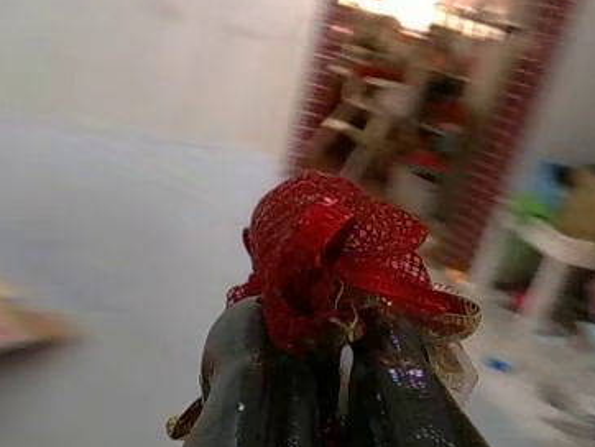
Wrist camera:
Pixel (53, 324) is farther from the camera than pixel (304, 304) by 27.6 centimeters.
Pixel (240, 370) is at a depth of 7.5 centimeters.
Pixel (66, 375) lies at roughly 32.2 centimeters from the camera.
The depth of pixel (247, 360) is 7.6 centimeters.
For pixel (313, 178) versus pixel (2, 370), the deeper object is pixel (2, 370).
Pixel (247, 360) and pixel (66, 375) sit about 27.6 centimeters from each other.
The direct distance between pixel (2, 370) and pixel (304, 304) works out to 27.8 centimeters.
